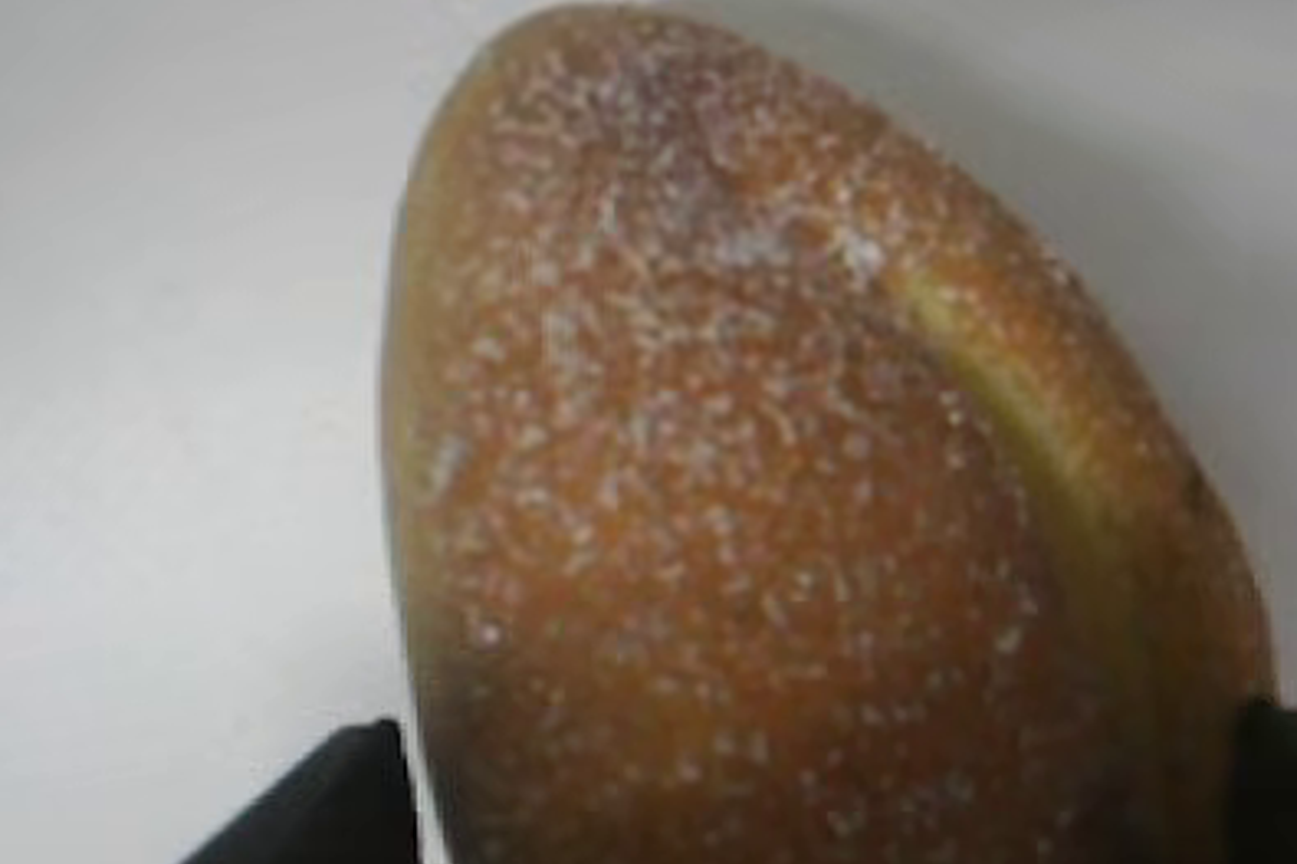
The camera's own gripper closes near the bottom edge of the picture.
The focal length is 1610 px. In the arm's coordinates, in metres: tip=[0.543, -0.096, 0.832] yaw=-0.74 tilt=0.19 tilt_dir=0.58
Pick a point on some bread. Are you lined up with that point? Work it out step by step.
Bread: pixel (832, 599)
Going straight down, the gripper lands at: (819, 827)
Offset right in the picture ≈ 0.001 m
Offset up in the picture ≈ 0.021 m
Picture right, in the arm's axes = (cos(yaw), sin(yaw)) = (cos(-0.74), sin(-0.74)) = (0.738, -0.674)
Picture up, in the arm's axes = (-sin(yaw), cos(yaw)) = (0.674, 0.738)
Move = offset right * picture right + offset up * picture up = 0.001 * (0.738, -0.674) + 0.021 * (0.674, 0.738) = (0.015, 0.015) m
Goal = tip + move = (0.543, -0.096) + (0.015, 0.015) = (0.558, -0.081) m
Distance to move = sqrt(0.015^2 + 0.015^2) = 0.021 m
Lined up (within 0.02 m)? 0.021 >= 0.02, so no
